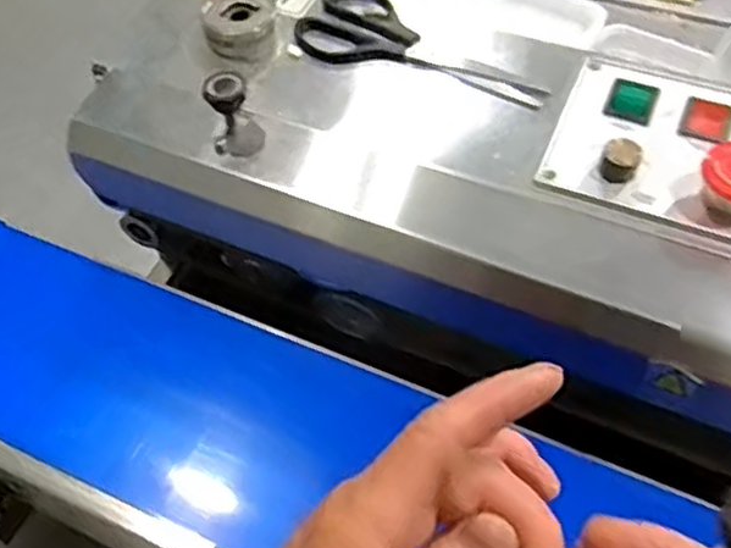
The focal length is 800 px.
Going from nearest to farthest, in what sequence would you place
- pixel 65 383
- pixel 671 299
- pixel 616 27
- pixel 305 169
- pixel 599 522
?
pixel 599 522 < pixel 671 299 < pixel 305 169 < pixel 65 383 < pixel 616 27

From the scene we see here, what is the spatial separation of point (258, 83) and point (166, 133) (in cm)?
6.7

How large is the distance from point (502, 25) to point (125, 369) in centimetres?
55.8

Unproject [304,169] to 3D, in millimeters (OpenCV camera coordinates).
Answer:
(-36, -61, 465)

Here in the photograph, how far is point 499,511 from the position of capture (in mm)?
254

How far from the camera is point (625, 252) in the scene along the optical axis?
428mm

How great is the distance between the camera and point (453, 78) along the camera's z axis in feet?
1.63

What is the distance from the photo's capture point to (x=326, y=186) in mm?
463

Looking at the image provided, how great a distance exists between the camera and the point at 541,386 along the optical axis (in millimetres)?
249

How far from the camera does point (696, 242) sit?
1.384 feet

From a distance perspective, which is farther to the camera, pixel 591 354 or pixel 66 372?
pixel 66 372

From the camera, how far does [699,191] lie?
0.43 m

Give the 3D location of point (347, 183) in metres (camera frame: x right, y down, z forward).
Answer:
(-0.011, -0.053, 0.466)

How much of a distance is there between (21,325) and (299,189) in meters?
0.24

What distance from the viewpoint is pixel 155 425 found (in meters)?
0.56

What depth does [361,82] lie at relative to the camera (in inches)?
19.60

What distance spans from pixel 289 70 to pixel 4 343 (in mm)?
277

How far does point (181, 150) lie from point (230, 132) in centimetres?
3.1

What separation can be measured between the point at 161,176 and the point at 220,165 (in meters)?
0.04

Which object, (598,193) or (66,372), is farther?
(66,372)

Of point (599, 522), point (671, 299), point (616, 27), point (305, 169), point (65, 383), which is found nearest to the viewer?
point (599, 522)

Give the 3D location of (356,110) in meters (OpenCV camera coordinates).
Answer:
(-0.005, -0.100, 0.487)

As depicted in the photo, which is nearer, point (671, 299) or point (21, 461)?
point (671, 299)
